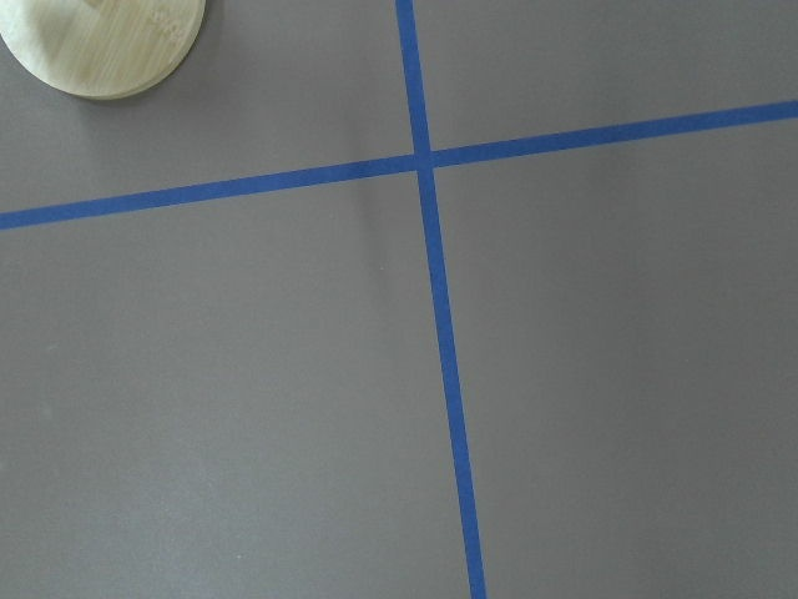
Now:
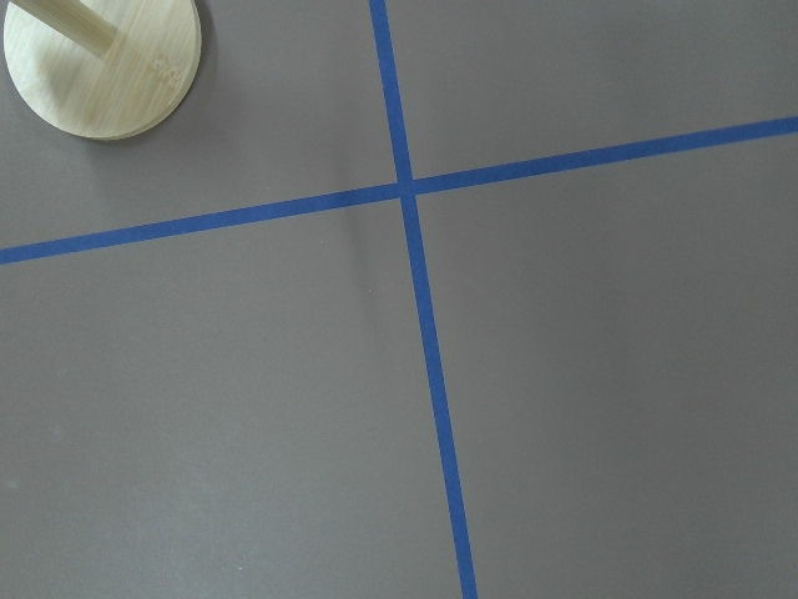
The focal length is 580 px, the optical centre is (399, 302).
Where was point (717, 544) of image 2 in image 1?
[735, 540]
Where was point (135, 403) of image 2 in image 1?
[129, 383]
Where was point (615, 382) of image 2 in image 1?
[637, 371]
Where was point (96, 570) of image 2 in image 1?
[87, 556]
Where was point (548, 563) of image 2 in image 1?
[560, 557]
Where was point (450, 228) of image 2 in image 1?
[469, 205]
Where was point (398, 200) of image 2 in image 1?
[414, 173]
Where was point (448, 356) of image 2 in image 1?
[463, 340]
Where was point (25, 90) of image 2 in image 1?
[13, 42]
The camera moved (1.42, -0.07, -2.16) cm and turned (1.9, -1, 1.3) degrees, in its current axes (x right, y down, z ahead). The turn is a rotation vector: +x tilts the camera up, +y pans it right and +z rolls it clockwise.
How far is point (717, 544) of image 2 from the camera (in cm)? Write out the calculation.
In image 1: (735, 540)
Lens distortion: small
Without the rotation = (735, 540) rotated by (-1.9, 1, -1.3) degrees = (759, 557)
Disparity in x = 759 - 717 = 42 px
Pixels from centre = 759 - 399 = 360 px
Depth = (focal length * move right - pixels from centre * move ahead) / disparity = (580 * 1.42 - 360 * (-2.16)) / 42 = (823.6 - (-777.6)) / 42 = 1601.2 / 42 = 38.1 cm
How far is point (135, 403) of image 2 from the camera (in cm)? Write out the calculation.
In image 1: (129, 383)
Lens distortion: small
Without the rotation = (129, 383) rotated by (-1.9, 1, -1.3) degrees = (142, 408)
Disparity in x = 142 - 135 = 7 px, too small to triangulate
Estimated depth ~ 39.5 cm
